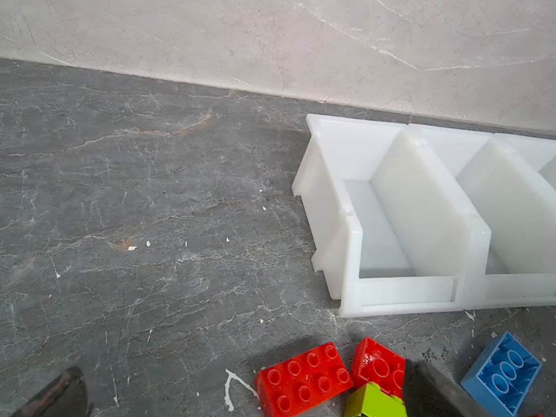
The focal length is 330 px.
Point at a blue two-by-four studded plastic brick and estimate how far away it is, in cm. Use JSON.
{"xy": [500, 376], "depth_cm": 25.9}
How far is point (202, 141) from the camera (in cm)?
39.5
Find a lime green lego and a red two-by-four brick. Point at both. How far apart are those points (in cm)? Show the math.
Lime green lego: at (374, 415), depth ≈ 21.0 cm
Red two-by-four brick: at (309, 378), depth ≈ 22.9 cm
Difference across the image ≈ 4.0 cm
Depth difference = 22.9 − 21.0 = 1.9 cm
Total distance = √(difference across the image² + depth difference²) = √(4.0² + 1.9²) = 4.4 cm
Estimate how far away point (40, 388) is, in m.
0.21
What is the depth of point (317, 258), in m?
0.30
